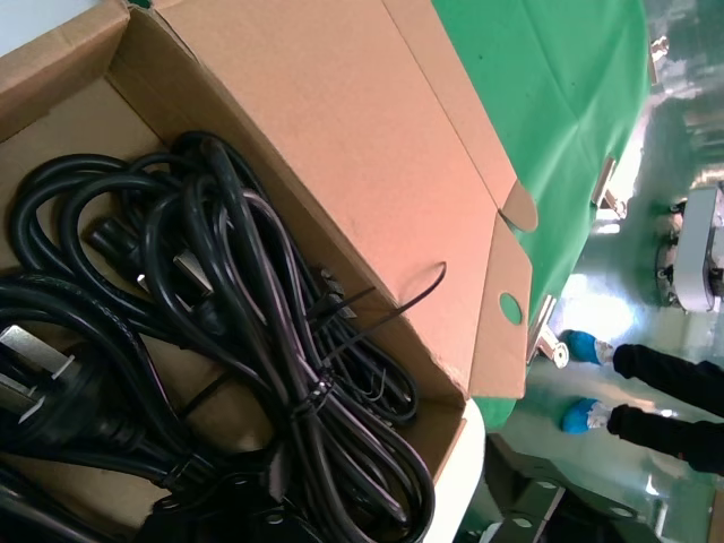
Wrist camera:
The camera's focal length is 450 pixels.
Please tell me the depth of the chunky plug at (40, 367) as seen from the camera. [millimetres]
Close to 153 millimetres.
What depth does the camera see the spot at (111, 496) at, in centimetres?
I'd say 18.2 centimetres.
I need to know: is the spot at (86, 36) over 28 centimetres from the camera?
No
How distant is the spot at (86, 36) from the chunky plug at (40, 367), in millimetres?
It's about 110 millimetres.
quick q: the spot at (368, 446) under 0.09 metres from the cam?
No
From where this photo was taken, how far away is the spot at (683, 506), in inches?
The depth is 136.0 inches.
